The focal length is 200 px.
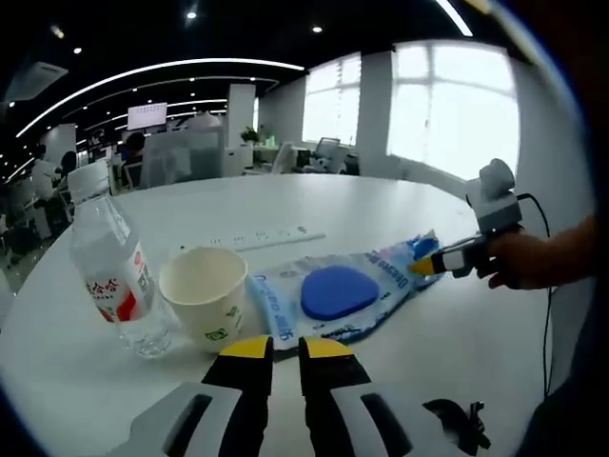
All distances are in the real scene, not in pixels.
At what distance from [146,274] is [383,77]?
3.122 m

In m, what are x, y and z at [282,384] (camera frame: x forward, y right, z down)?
(0.144, -0.013, 0.124)

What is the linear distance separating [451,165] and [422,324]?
223.3 cm

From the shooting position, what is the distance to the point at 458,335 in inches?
6.58

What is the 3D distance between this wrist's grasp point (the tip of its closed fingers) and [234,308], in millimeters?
52

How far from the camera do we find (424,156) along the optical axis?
185.8 cm

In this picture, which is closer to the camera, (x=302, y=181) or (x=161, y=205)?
(x=161, y=205)

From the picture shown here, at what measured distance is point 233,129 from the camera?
4319 mm

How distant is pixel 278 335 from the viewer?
176 millimetres

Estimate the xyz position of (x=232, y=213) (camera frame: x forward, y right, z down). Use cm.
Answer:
(43.2, -14.3, -6.1)

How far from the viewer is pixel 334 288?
22.6 cm

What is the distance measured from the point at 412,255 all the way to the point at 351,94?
10.902ft

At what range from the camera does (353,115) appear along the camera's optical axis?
2.639m

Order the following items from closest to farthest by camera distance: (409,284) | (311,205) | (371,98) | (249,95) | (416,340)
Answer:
(416,340) < (409,284) < (311,205) < (371,98) < (249,95)

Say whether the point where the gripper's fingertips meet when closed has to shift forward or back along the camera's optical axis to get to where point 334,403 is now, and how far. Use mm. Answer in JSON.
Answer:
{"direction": "back", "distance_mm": 76}

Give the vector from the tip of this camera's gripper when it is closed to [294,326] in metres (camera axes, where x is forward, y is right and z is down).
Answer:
(0.060, 0.000, 0.032)

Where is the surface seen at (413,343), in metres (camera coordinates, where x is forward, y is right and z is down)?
(0.172, 0.126, 0.110)

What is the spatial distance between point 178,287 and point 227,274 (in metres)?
0.047

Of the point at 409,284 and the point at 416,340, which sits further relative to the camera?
the point at 409,284

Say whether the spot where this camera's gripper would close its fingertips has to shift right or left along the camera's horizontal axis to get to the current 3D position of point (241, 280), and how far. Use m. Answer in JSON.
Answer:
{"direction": "left", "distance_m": 0.040}

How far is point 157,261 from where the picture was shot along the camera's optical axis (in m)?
0.278

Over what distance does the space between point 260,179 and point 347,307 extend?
0.600m

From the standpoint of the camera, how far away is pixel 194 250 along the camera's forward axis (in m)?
0.171

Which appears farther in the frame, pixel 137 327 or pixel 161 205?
pixel 161 205

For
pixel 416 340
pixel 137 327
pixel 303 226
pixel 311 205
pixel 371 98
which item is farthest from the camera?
pixel 371 98

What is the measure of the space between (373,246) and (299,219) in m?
0.161

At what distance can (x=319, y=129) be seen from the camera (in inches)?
135.66
